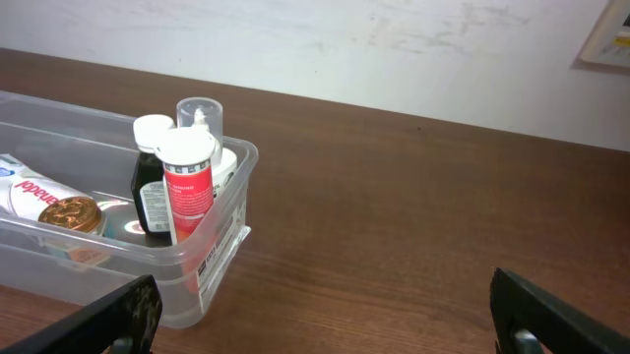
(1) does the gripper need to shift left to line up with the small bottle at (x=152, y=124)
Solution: Yes
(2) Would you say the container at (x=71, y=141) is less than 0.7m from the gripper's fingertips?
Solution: Yes
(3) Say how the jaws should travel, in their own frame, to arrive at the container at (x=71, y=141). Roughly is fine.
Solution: 9in left, then 1in down, then 9in forward
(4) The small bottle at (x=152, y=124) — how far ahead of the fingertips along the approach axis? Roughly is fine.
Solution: 7in
